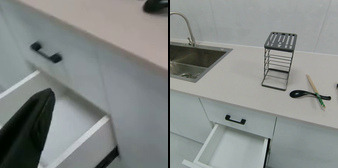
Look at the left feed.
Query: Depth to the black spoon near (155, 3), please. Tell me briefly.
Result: Looks like 42.1 centimeters.
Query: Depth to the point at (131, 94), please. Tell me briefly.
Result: Looks like 46.0 centimeters.
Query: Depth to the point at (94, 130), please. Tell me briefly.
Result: Looks like 63.1 centimeters.
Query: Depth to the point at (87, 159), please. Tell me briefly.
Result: Looks like 65.2 centimeters.
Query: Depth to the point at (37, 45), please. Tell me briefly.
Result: Looks like 67.9 centimeters.
